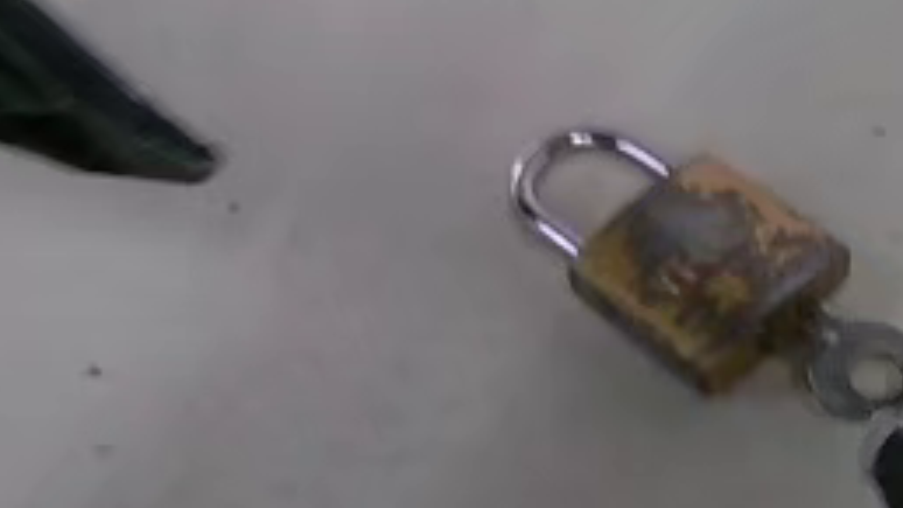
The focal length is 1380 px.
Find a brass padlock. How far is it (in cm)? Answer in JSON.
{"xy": [712, 275], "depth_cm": 14.5}
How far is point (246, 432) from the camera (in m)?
0.161
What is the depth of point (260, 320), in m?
0.168
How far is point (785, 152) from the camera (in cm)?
15.6
